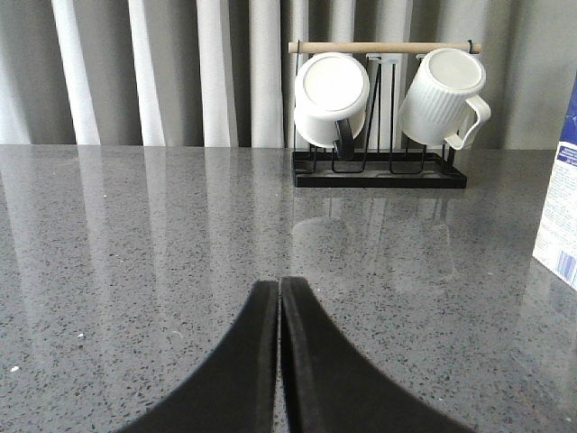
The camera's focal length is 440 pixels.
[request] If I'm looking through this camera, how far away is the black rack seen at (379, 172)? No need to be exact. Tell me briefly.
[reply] Estimated at 61 cm.
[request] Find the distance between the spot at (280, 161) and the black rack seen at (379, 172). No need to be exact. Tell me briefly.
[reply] They're about 16 cm apart.
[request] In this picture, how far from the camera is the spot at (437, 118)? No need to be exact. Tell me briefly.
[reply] It's roughly 53 cm from the lens.
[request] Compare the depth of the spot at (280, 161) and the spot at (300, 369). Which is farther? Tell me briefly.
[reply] the spot at (280, 161)
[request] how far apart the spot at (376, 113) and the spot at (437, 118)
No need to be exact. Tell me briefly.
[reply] ~17 cm
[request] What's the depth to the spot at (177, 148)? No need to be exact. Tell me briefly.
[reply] Around 76 cm.
